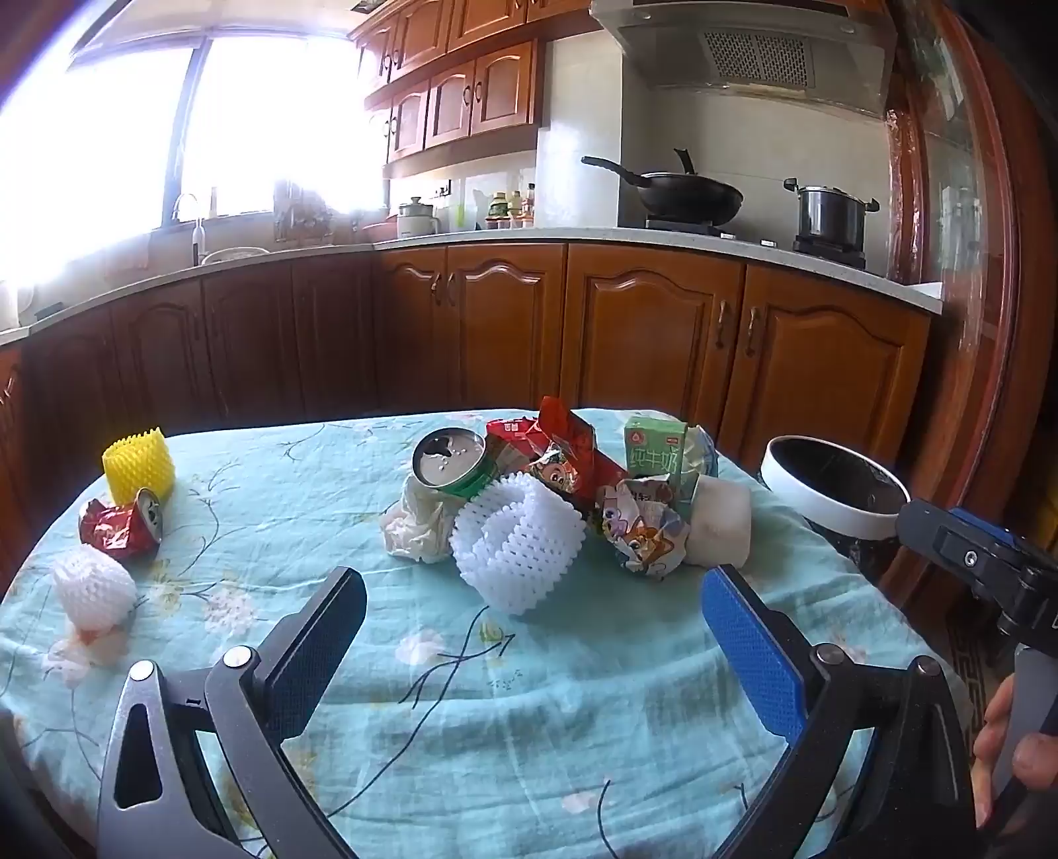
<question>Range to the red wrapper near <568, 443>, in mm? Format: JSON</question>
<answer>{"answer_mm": 317}</answer>
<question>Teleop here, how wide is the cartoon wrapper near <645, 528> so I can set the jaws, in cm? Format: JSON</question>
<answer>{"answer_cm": 5.2}</answer>
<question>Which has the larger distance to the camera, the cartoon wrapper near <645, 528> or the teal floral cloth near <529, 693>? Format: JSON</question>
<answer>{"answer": "cartoon wrapper"}</answer>
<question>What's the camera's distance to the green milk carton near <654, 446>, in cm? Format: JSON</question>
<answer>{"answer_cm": 34.7}</answer>
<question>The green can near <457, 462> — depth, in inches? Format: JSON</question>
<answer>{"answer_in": 11.9}</answer>
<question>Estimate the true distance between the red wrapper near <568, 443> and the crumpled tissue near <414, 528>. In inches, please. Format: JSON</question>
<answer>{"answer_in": 5.3}</answer>
